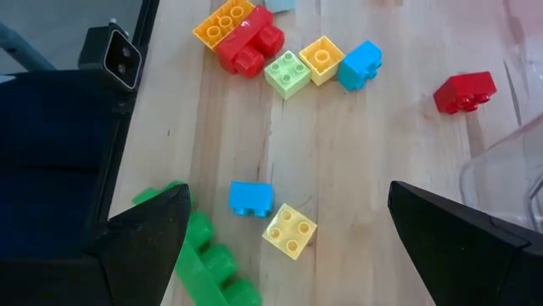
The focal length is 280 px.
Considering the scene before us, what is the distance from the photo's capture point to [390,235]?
224mm

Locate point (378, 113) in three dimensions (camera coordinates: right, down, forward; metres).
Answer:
(0.101, -0.036, 0.257)

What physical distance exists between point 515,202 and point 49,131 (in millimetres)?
563

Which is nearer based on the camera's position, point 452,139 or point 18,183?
point 452,139

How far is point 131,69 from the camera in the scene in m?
0.268

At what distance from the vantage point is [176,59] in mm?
293

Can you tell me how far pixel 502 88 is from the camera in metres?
0.254

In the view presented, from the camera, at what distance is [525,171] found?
16.3 cm

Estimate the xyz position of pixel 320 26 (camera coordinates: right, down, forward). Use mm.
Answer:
(53, -132, 291)

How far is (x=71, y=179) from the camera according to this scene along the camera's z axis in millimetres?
384

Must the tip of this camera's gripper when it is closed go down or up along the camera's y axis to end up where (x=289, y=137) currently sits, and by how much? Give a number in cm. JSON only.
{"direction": "up", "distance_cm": 3.2}

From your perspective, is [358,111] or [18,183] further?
[18,183]

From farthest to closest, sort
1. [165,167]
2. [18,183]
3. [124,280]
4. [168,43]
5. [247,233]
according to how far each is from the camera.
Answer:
[18,183] > [168,43] > [165,167] > [247,233] > [124,280]

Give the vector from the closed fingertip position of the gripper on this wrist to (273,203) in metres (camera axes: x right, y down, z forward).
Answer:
(-0.008, 0.026, 0.130)

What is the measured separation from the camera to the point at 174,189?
9.9 centimetres

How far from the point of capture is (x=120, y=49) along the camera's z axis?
0.833 feet

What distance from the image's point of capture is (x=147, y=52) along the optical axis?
0.298m

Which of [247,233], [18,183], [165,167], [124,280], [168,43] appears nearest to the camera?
[124,280]

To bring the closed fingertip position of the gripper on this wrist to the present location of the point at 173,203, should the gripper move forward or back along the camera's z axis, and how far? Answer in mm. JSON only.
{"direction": "back", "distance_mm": 19}

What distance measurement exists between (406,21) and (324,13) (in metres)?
0.086

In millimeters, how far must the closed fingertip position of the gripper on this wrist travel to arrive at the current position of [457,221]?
53

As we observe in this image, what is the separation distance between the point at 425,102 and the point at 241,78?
17.8 centimetres

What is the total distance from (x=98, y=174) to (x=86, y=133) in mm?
181

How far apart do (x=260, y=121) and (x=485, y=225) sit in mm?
211

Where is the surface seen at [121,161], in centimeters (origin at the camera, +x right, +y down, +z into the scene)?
(-14.2, 0.9, 26.2)

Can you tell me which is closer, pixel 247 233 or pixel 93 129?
pixel 247 233

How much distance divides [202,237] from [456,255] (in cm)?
17.8
